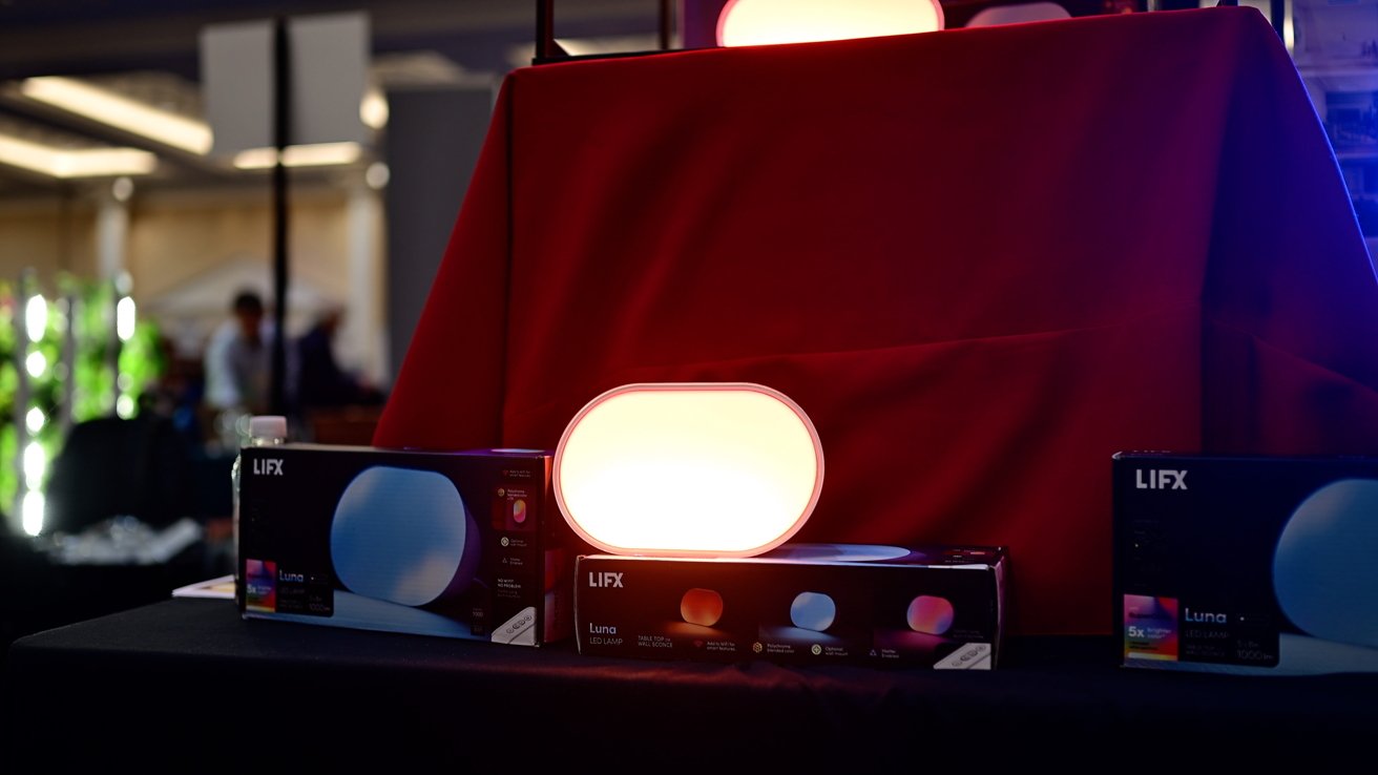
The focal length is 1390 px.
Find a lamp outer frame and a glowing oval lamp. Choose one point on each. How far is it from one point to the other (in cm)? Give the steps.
Lamp outer frame: at (689, 388), depth ≈ 106.8 cm
Glowing oval lamp: at (689, 469), depth ≈ 107.2 cm
Gap across the image ≈ 6.3 cm
Depth gap = 107.2 − 106.8 = 0.4 cm
Distance = √(gap across the image² + depth gap²) = √(6.3² + 0.4²) = 6.3 cm
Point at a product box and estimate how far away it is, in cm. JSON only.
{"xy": [798, 606], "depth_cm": 101.0}
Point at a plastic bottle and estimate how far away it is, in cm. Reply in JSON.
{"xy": [256, 439], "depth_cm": 134.0}
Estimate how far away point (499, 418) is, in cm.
126.6
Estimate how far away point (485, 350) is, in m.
1.255
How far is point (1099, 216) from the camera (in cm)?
114.6
